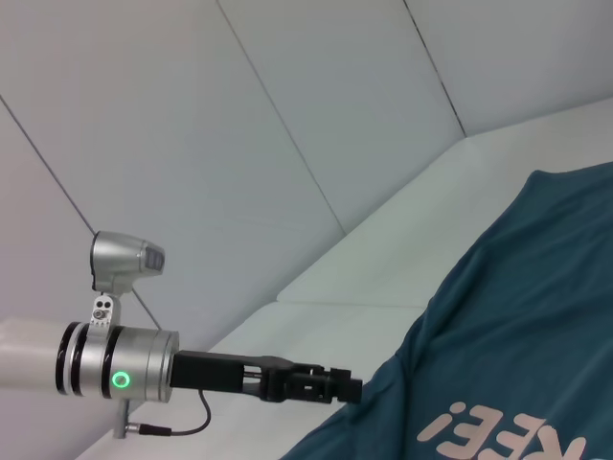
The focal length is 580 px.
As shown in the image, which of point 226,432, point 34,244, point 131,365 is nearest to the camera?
point 131,365

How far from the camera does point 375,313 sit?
739mm

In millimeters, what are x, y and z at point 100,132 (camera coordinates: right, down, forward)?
(-319, -150, 880)

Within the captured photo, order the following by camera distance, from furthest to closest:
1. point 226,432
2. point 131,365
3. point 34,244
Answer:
point 34,244, point 226,432, point 131,365

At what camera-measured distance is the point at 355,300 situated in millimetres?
809

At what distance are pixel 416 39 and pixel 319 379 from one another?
0.912 metres

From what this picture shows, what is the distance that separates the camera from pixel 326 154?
1.093 meters

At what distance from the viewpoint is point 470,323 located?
597 millimetres

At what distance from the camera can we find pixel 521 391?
0.466m

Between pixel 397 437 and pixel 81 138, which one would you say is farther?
pixel 81 138

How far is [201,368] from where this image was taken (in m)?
0.476

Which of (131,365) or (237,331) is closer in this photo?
(131,365)

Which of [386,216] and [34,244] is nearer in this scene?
[34,244]

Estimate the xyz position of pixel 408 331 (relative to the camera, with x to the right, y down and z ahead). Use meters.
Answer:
(0.102, 0.104, 0.616)

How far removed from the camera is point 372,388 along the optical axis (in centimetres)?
57.0

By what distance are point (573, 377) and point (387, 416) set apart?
15.8 centimetres

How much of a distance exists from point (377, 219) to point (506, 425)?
66.5 centimetres

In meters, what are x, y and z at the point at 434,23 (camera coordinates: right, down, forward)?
(0.244, -0.418, 1.170)

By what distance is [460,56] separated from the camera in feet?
3.829

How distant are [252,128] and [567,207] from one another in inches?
21.08

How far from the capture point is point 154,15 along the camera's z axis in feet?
3.031

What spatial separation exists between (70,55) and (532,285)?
2.319ft

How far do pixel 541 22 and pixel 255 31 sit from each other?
494mm
